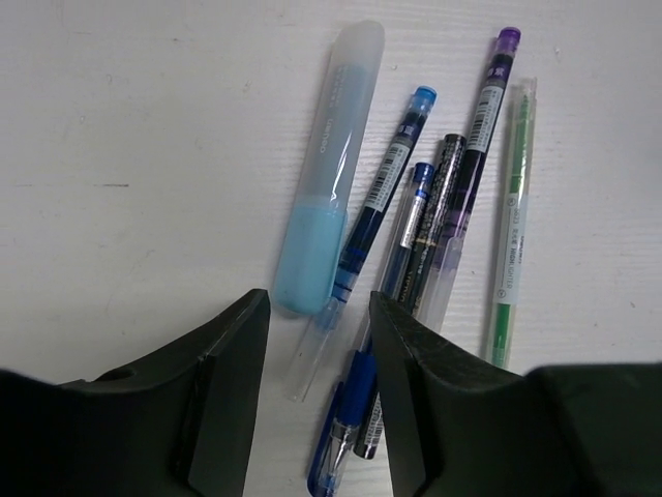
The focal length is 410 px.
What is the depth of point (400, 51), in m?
0.177
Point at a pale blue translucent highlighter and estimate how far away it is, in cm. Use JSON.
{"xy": [318, 217], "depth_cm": 15.8}
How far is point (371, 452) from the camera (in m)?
0.167
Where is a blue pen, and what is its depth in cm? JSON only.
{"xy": [306, 357], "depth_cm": 17.0}
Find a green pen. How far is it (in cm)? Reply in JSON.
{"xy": [513, 222], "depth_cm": 17.5}
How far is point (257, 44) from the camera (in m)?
0.170
